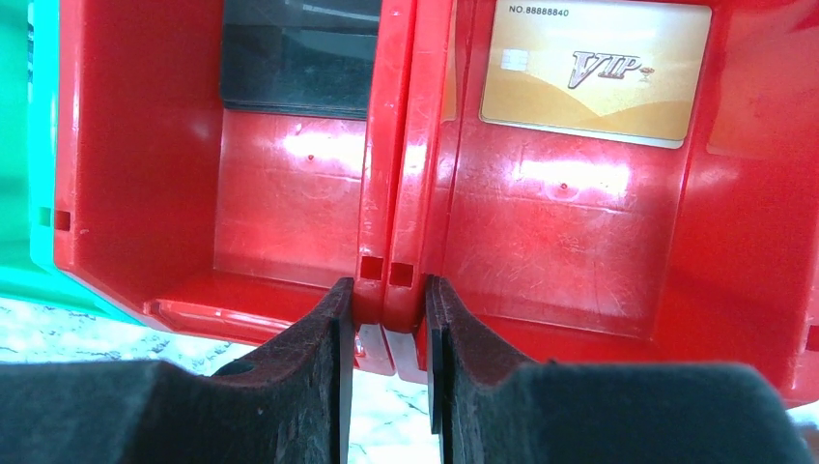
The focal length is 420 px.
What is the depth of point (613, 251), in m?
0.189
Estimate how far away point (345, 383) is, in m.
0.106
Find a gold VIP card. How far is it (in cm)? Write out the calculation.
Pixel: (595, 62)
Edge pixels: (490, 49), (696, 78)
Apparent span = √((696 - 490)² + (78 - 49)²) = 208 px
True span ≈ 8.8 cm
Depth = focal length · true span / apparent span = 420 · 8.8 / 208 = 17.8 cm
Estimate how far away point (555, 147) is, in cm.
18.8
